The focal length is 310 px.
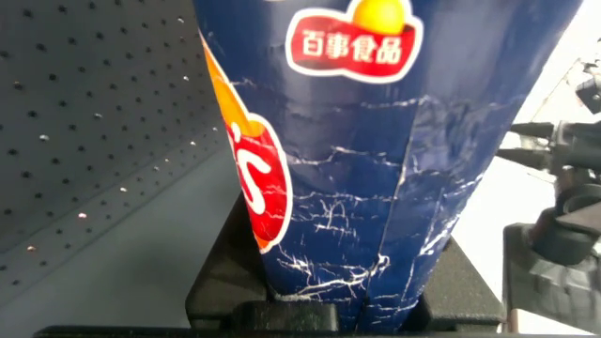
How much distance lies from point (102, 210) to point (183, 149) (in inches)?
5.11

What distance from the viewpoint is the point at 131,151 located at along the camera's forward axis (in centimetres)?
36.2

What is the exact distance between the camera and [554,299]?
0.452m

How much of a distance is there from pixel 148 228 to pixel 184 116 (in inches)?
6.03

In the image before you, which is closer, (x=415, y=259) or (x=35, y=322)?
(x=415, y=259)

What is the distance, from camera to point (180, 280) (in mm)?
336

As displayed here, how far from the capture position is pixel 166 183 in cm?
43.2

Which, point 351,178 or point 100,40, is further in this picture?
point 100,40

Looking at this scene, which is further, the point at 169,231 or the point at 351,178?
the point at 169,231

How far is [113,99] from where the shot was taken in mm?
318

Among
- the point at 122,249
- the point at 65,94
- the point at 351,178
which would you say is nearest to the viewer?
the point at 351,178

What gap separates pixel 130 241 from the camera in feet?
1.200

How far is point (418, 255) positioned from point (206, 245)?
356mm

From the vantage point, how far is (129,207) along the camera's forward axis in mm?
390

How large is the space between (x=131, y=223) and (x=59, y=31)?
0.224 meters

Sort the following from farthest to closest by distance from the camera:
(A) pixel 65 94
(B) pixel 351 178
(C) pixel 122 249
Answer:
(C) pixel 122 249 > (A) pixel 65 94 > (B) pixel 351 178

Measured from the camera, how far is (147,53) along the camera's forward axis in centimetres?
34.0

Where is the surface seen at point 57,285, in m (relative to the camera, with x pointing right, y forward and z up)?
(-0.248, 0.314, -0.114)

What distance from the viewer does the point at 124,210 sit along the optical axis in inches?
15.09

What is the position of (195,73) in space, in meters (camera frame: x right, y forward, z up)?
(-0.140, 0.410, 0.133)

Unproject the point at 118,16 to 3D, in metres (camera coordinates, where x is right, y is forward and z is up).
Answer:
(-0.178, 0.299, 0.154)

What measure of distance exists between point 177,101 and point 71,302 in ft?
0.816

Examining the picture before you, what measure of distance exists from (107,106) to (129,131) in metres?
0.040
